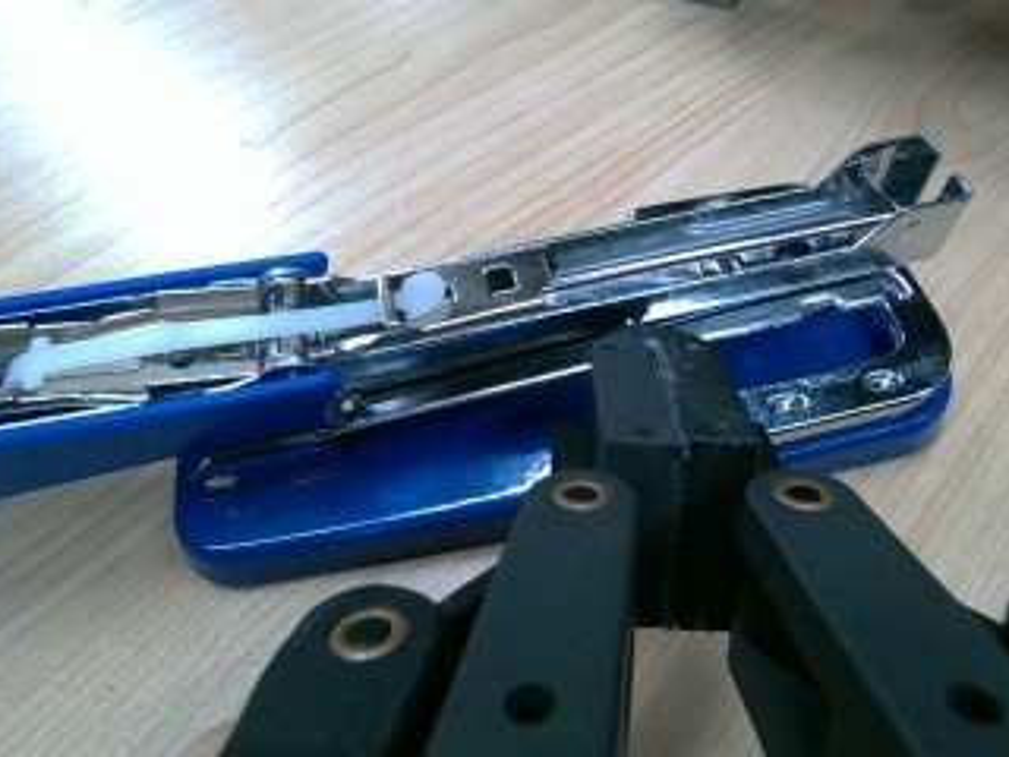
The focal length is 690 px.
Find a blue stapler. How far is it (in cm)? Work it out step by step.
Position in the image: (351, 402)
Endpoints: (426, 270), (474, 540)
Span in pixels = √((474 - 426)² + (540 - 270)²) = 274 px
Real span ≈ 4.3 cm
Depth = focal length × real span / span in pixels = 690 × 4.3 / 274 = 10.8 cm
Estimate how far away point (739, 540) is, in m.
0.07
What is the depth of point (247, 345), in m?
0.10
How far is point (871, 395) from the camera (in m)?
0.11
